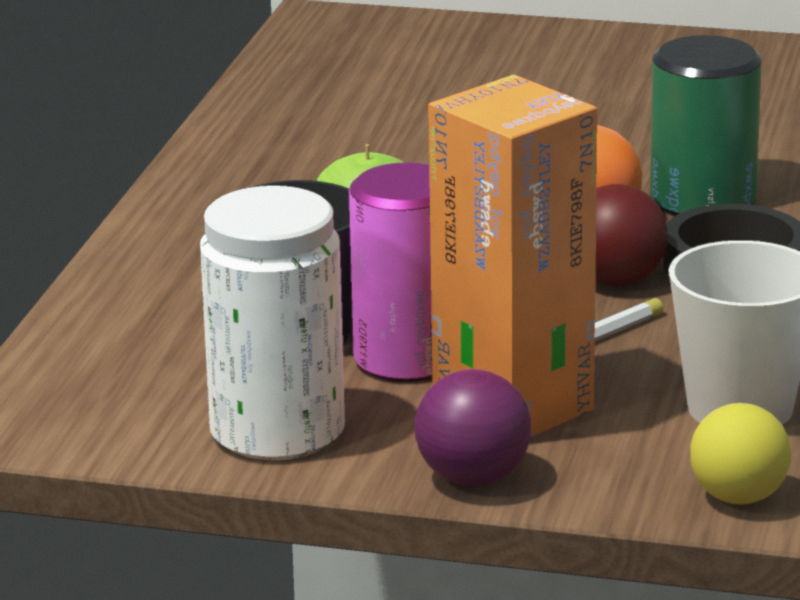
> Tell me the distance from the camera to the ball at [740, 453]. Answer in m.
It's about 1.61 m away.
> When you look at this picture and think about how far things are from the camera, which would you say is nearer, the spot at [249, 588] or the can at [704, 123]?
It looks like the can at [704, 123] is nearer.
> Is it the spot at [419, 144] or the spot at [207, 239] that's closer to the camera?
It's the spot at [207, 239].
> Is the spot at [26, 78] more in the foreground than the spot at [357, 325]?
No.
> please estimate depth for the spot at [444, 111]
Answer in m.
The camera is 1.66 m from the spot at [444, 111].
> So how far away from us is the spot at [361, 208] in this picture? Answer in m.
That's 1.74 m.
